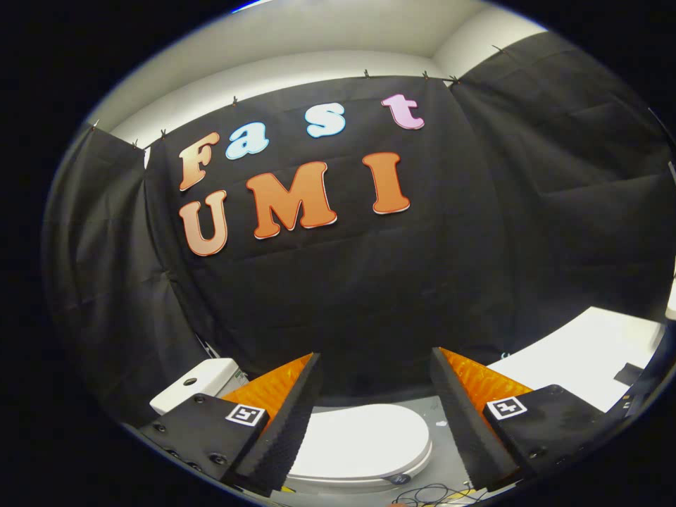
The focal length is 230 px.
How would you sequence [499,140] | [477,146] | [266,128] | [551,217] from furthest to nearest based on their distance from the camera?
1. [266,128]
2. [477,146]
3. [499,140]
4. [551,217]

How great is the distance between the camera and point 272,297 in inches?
42.87

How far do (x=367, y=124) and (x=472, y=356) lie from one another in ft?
5.304

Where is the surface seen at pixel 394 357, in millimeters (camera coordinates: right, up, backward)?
(280, -625, -1068)

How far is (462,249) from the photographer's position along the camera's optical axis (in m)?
1.018

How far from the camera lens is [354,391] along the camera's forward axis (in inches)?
44.43

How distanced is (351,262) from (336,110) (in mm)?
1026

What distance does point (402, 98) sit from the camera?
1105 millimetres

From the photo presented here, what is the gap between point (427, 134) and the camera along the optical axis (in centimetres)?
108.5

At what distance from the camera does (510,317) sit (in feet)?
3.094

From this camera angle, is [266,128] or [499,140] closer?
[499,140]

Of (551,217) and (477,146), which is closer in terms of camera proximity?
(551,217)

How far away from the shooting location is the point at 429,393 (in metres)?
1.047

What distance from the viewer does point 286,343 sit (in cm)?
111.1

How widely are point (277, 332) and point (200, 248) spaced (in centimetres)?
66.7

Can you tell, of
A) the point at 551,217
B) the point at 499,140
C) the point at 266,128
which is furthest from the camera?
the point at 266,128

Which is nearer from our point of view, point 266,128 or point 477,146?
point 477,146

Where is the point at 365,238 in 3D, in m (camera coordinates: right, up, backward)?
(0.124, 0.081, -1.062)

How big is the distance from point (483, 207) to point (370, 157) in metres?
0.660

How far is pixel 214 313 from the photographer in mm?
1140

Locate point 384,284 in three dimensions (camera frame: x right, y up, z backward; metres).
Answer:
(0.217, -0.164, -1.052)

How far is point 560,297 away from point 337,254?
3.819 ft

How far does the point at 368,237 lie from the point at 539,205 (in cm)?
87.4
